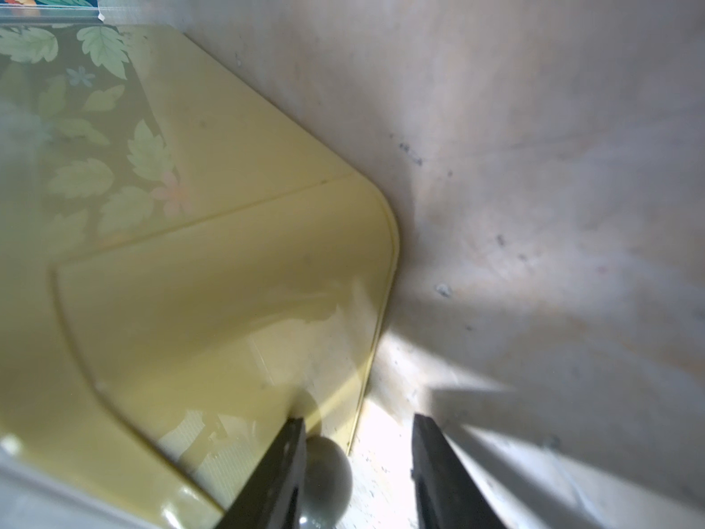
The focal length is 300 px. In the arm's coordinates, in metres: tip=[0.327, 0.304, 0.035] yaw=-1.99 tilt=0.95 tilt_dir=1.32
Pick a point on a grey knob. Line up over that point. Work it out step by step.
Grey knob: at (327, 475)
Where the gripper would land: (405, 392)
Gap right in the image ≈ -0.001 m
Gap up in the image ≈ -0.013 m
Image right, in the arm's axes = (cos(yaw), sin(yaw)) = (cos(-1.99), sin(-1.99)) = (-0.407, -0.913)
Image up, in the arm's axes = (-sin(yaw), cos(yaw)) = (0.913, -0.407)
Move = gap right × image right + gap up × image up = -0.001 × (-0.407, -0.913) + (-0.013) × (0.913, -0.407) = (-0.011, 0.006) m
Target = tip + move = (0.327, 0.304) + (-0.011, 0.006) = (0.316, 0.310) m
Length of the move = √((-0.011)² + 0.006²) = 0.013 m
Lined up before the move (within 0.02 m)? 0.013 < 0.02, so yes
